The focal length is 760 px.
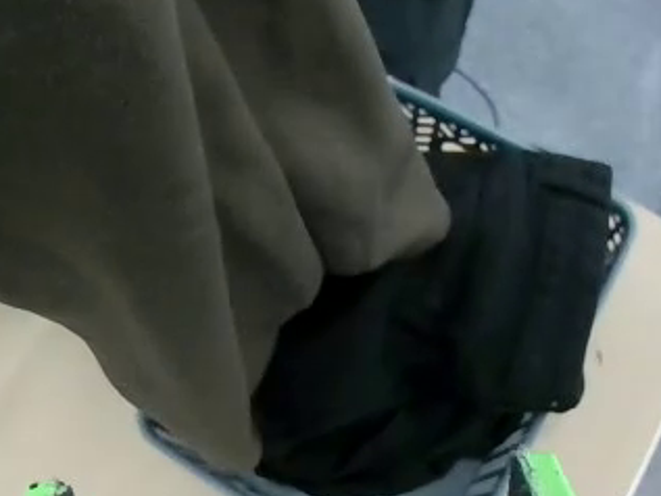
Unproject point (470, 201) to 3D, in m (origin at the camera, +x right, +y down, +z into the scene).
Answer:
(0.083, -0.028, 0.444)

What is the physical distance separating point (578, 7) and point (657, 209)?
22.92 inches

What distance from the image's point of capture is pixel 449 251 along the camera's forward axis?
438 mm

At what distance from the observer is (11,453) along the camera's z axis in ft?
1.864

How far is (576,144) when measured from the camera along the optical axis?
1.661m

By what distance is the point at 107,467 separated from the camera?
562 mm

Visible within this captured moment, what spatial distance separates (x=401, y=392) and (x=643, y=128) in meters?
1.469

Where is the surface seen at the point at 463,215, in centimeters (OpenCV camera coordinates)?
(7.8, -1.9, 43.8)

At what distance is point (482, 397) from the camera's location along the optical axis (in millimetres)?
446

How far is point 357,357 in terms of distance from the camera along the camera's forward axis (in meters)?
0.410

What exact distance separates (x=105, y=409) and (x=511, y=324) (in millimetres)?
331

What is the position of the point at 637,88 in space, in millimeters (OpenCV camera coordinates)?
(742, -395, 1720)

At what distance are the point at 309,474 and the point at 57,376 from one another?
0.237 meters

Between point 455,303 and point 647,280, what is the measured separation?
255 millimetres

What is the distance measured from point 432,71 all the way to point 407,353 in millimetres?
619

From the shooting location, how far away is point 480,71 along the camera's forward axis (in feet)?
5.702

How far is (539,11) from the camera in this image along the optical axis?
1.809m

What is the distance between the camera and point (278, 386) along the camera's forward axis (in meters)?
0.412
